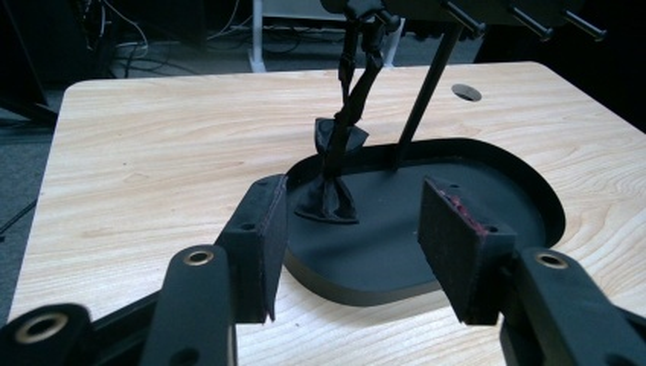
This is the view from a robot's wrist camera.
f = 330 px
Is the dark strap at (332, 159) out past 20 centimeters from the camera? Answer: Yes.
the camera and the point at (517, 173) less than 60 centimeters apart? Answer: Yes.
Need the closer of the point at (524, 113) and the point at (154, 212) to the camera. Answer: The point at (154, 212).
What distance separates the point at (413, 133) from the camera? Answer: Roughly 32.9 centimeters.
